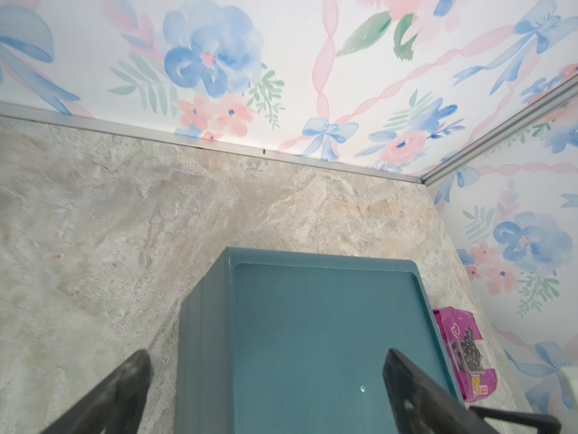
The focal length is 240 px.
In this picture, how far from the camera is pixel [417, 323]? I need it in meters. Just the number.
0.23
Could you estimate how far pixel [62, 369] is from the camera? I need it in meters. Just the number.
0.24
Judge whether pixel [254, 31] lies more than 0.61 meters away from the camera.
Nope.
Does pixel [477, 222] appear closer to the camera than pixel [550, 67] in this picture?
Nope.
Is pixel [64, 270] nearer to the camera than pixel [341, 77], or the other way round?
pixel [64, 270]
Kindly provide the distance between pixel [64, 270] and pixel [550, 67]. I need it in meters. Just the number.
0.96
